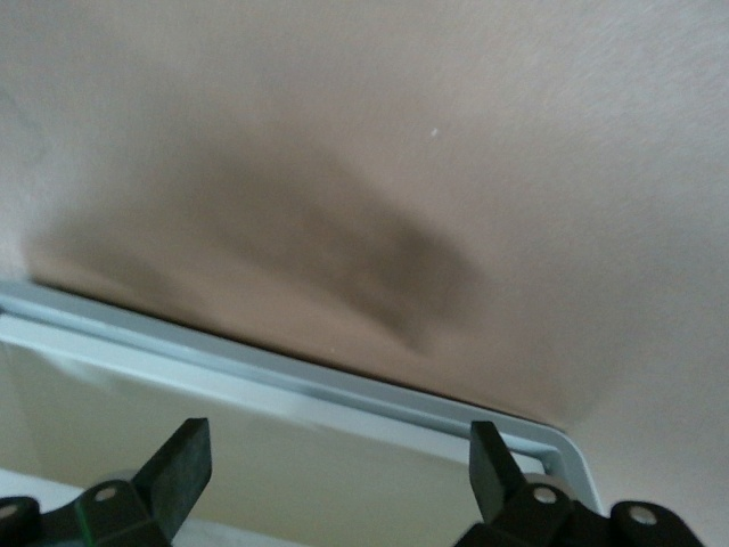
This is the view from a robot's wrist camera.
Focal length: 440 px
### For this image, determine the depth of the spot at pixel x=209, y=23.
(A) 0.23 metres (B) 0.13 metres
B

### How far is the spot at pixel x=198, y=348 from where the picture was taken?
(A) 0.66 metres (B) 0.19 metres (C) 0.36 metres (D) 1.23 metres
B

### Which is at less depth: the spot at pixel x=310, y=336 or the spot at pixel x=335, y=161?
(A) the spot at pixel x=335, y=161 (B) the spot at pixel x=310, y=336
A

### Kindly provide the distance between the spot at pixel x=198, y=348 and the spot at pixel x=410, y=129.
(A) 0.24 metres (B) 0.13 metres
B

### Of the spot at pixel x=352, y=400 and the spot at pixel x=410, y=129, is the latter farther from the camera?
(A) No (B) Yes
A

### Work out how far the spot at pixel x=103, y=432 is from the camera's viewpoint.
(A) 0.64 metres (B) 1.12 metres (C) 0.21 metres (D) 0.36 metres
C

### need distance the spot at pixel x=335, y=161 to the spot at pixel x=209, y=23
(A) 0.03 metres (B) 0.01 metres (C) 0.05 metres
C

